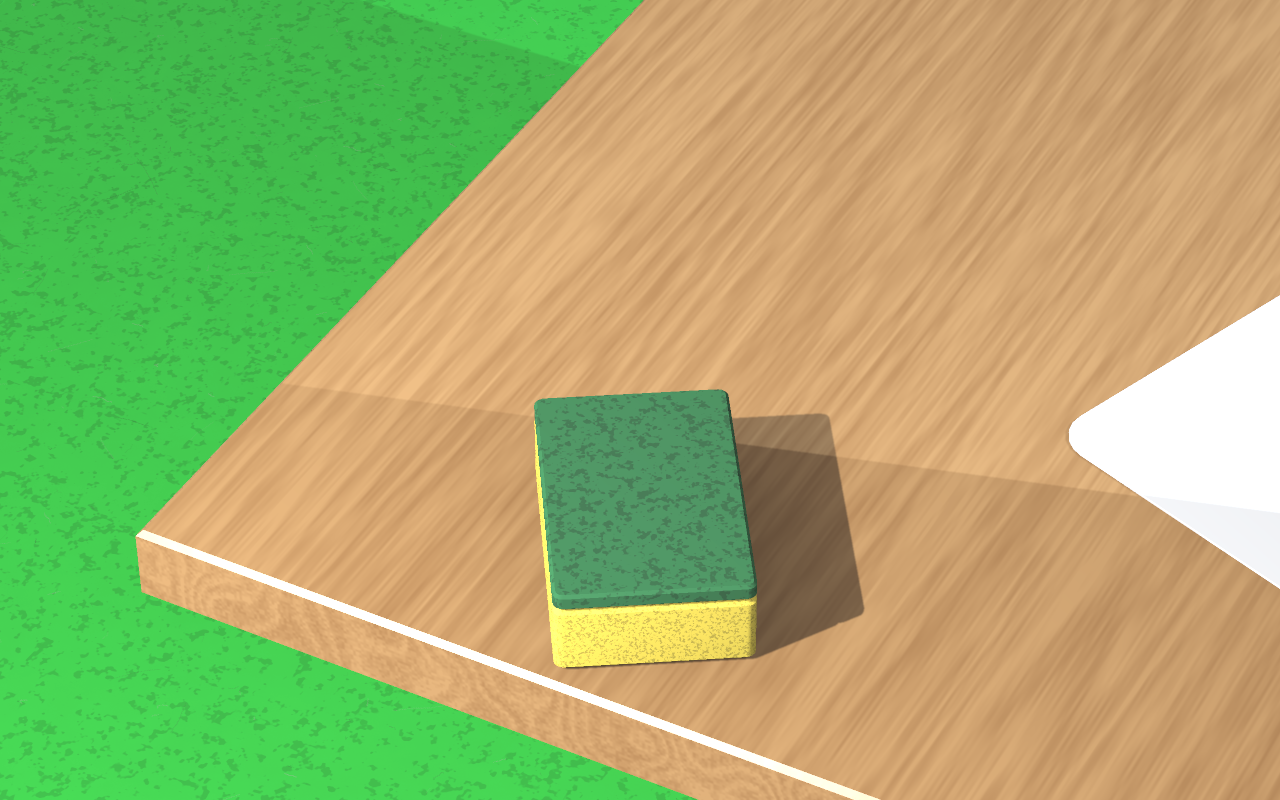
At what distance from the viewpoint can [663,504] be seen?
1.291 meters

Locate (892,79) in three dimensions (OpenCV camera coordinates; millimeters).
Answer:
(96, -122, 1531)

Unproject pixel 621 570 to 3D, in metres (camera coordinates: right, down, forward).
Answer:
(-0.006, 0.054, 1.266)

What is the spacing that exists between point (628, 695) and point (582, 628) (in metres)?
0.026

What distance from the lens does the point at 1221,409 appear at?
54.17 inches

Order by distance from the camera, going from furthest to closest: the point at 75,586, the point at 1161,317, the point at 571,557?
the point at 75,586
the point at 1161,317
the point at 571,557

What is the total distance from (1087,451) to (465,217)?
0.253 metres

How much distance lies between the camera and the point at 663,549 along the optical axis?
4.180 ft

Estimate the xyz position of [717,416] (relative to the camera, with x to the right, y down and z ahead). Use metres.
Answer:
(0.026, 0.005, 1.325)

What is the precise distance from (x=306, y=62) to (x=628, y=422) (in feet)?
5.633

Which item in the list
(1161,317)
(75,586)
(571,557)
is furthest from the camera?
(75,586)

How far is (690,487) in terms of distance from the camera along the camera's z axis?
4.256 ft

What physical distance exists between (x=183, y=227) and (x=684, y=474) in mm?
1585

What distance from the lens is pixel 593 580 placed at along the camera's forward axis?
4.143 ft

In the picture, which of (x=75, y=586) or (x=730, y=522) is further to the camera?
(x=75, y=586)

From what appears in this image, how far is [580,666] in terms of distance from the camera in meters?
1.277

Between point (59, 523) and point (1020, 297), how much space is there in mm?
1284

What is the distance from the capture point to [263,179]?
2888 millimetres

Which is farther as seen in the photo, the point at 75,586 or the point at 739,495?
the point at 75,586

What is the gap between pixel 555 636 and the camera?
126.9cm

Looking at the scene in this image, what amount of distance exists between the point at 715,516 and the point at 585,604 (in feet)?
0.184

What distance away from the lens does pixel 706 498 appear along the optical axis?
1293 millimetres
